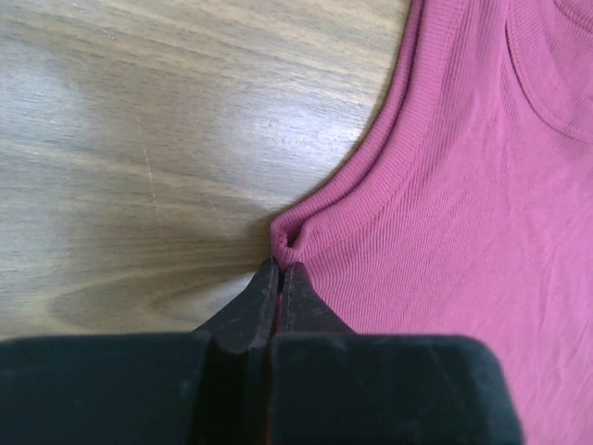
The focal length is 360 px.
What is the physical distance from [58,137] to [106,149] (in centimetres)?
1.3

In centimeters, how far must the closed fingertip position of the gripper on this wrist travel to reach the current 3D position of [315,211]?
2.7

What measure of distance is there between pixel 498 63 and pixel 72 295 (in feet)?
0.670

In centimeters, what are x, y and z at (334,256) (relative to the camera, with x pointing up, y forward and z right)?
(-1.3, 16.7, 1.6)

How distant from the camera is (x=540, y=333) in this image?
0.863 ft

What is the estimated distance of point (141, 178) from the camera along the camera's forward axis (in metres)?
0.125

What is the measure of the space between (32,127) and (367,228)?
13.1cm

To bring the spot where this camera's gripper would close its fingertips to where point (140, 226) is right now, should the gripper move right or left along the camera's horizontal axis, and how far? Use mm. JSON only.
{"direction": "left", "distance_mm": 51}

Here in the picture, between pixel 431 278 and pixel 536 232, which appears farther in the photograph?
pixel 536 232

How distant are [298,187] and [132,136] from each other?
0.212 feet

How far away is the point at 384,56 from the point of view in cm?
14.6

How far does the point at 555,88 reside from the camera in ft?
0.620

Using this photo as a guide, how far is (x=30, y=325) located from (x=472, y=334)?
0.236m

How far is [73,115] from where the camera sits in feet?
0.365

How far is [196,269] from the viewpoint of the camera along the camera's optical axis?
14.4 centimetres

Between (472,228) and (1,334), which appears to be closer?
(1,334)

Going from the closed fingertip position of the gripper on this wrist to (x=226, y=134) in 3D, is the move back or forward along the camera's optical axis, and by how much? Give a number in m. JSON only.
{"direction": "back", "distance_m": 0.018}

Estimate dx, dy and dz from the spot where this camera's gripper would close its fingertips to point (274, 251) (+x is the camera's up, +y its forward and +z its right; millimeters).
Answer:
(6, 1, -4)

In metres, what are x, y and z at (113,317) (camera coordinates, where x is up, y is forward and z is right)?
(-0.034, 0.137, -0.070)

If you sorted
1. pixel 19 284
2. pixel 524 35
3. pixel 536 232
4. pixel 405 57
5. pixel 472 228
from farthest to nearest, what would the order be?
pixel 536 232, pixel 472 228, pixel 524 35, pixel 405 57, pixel 19 284

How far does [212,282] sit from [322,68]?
0.095m

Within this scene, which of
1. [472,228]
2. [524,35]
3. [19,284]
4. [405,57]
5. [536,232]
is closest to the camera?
[19,284]

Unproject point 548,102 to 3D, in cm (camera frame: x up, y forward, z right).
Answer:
(6.6, 19.0, 13.3)

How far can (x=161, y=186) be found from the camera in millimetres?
128

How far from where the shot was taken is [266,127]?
0.136m

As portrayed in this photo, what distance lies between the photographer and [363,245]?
17.1cm

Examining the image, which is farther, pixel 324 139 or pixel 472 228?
pixel 472 228
